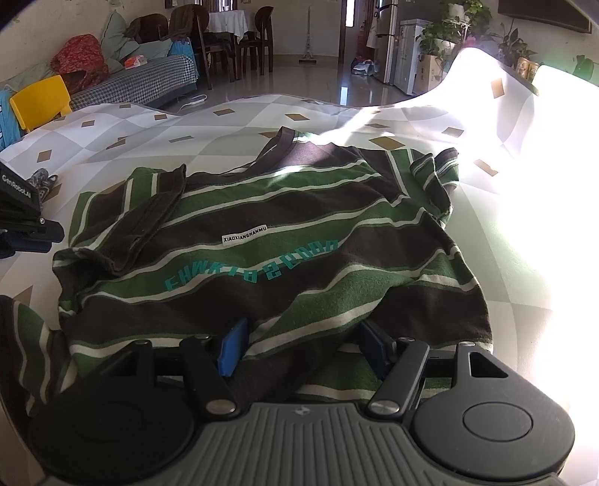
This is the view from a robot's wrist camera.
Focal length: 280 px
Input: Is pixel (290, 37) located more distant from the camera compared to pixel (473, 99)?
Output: Yes.
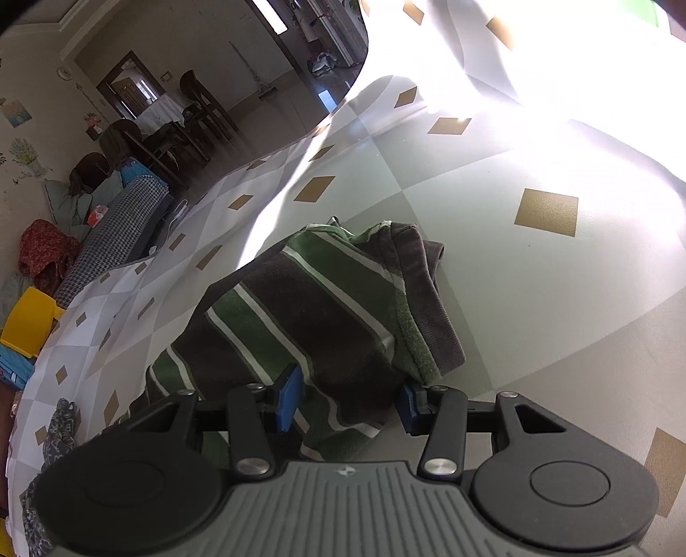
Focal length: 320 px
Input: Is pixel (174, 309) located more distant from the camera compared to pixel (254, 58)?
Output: No.
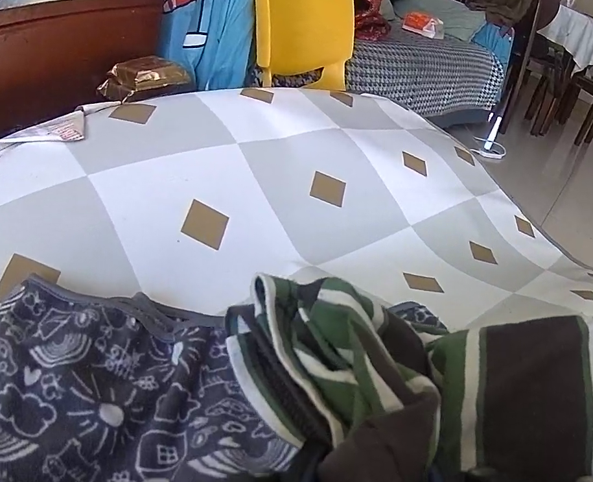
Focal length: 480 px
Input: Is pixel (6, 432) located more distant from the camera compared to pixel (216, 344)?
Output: No.
